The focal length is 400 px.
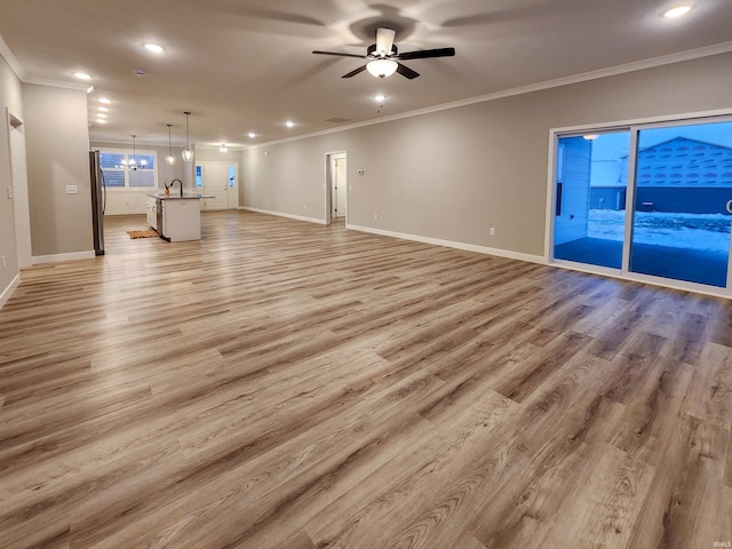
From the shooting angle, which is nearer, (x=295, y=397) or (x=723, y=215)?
(x=295, y=397)

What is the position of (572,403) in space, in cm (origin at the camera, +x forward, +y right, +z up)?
(230, 120, -75)

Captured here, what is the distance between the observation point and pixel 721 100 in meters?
4.35

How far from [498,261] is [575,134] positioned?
2.13 m

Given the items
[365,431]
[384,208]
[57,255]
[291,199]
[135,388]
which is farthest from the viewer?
[291,199]

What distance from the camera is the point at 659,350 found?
9.97ft

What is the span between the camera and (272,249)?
7344mm

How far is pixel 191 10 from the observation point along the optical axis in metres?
3.57

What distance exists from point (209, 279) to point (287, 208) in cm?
831

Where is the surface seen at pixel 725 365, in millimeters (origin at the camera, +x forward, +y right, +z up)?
(2793, 2541, -642)

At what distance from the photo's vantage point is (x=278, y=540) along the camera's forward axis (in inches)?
54.4

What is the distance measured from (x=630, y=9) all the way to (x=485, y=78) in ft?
7.62

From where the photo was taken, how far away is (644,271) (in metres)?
5.48

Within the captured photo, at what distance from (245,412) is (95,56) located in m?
5.01

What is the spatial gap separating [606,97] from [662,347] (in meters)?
3.72

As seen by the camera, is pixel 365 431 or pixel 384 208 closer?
pixel 365 431

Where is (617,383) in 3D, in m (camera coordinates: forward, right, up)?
(2.53, 1.61, -0.70)

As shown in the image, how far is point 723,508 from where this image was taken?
1548 millimetres

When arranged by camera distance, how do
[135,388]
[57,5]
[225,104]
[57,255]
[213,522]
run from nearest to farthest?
[213,522], [135,388], [57,5], [57,255], [225,104]

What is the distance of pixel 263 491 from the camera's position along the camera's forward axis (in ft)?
5.28

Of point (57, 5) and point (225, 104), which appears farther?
point (225, 104)

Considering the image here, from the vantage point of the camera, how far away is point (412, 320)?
364 centimetres

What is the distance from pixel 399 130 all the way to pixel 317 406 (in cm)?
755
